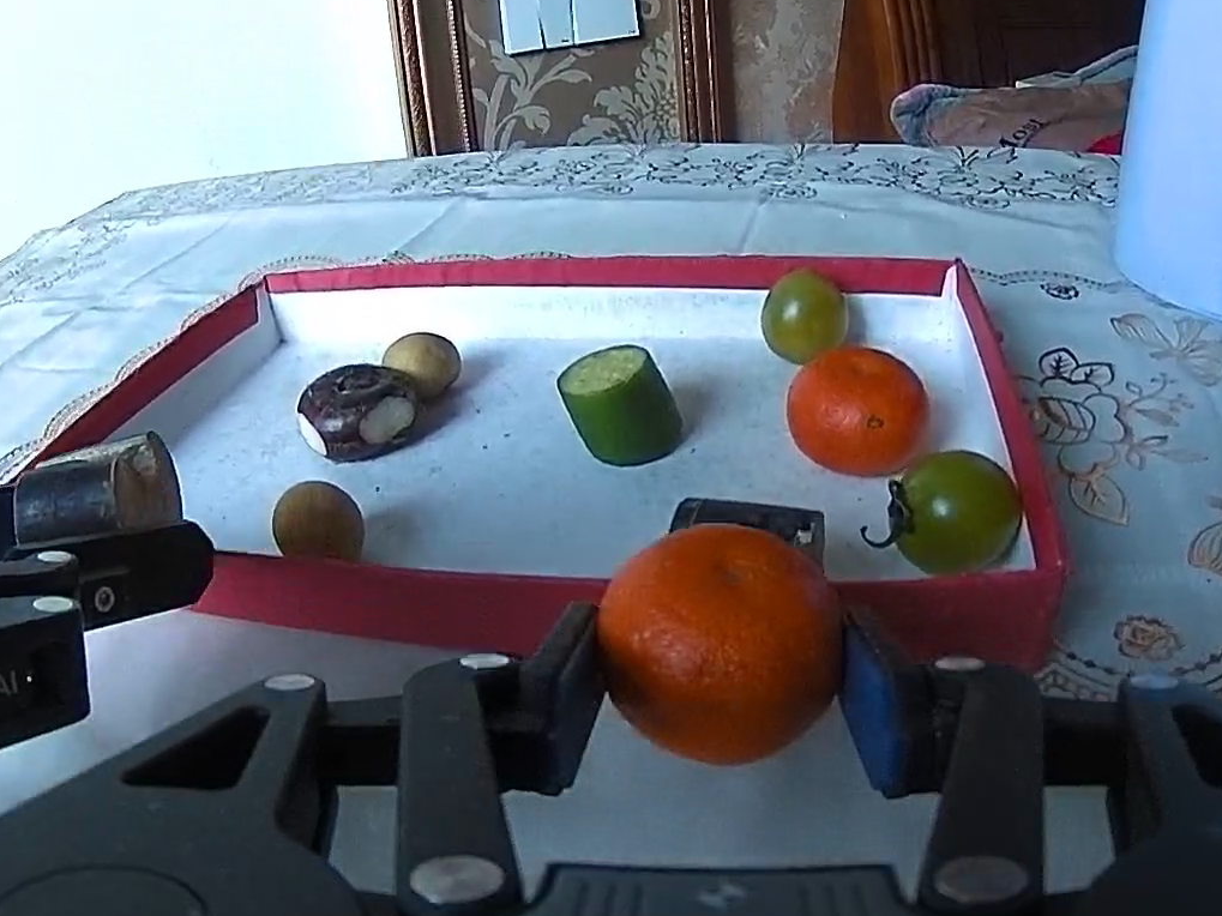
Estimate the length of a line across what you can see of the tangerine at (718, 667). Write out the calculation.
Physical size: about 3.6 cm
Endpoints: (718, 524), (718, 764)
Size in pixels = 764 - 524 = 240 px
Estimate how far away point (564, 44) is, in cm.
101.1
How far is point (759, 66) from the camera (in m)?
1.227
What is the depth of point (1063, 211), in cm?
51.3
